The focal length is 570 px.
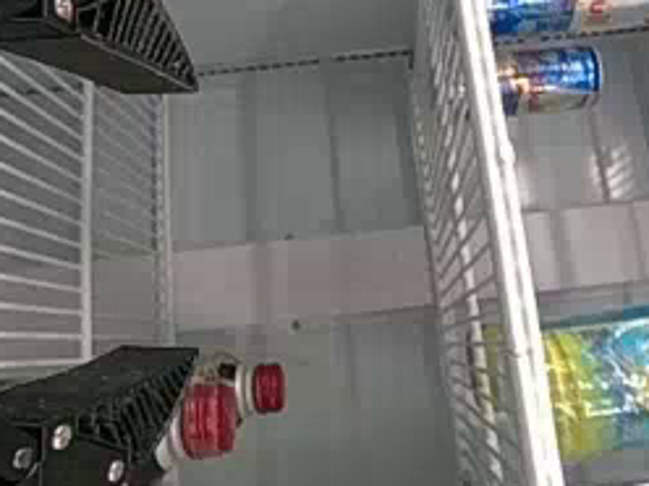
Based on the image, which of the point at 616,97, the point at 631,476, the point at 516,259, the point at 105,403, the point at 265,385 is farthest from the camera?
the point at 616,97

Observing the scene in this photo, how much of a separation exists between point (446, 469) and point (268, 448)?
18.2 centimetres

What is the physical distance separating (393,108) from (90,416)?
54.9 cm

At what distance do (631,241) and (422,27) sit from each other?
309 millimetres

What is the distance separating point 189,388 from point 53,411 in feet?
0.61

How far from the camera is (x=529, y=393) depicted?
23.0cm

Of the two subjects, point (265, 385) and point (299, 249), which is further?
point (299, 249)

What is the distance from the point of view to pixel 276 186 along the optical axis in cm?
63.7

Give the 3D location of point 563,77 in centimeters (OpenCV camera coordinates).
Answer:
(19.2, -13.4, 43.1)

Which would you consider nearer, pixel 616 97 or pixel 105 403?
pixel 105 403

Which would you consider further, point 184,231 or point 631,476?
point 184,231

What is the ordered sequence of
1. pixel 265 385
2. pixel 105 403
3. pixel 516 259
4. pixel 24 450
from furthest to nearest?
pixel 265 385 > pixel 516 259 > pixel 105 403 > pixel 24 450

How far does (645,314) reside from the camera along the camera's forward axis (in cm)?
40.3

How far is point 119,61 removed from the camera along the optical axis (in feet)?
0.52

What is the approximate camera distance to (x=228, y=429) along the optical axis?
30.8 cm

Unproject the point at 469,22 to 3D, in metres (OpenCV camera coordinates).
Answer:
(0.070, -0.107, 0.264)

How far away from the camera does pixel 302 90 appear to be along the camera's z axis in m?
0.64

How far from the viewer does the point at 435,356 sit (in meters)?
0.60

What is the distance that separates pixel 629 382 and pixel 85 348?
0.37 meters

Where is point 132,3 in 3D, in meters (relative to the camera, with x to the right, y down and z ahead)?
(-0.049, -0.062, 0.151)

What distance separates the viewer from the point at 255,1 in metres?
0.51

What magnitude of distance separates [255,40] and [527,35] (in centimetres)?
32.5

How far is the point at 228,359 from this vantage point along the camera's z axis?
45.5cm
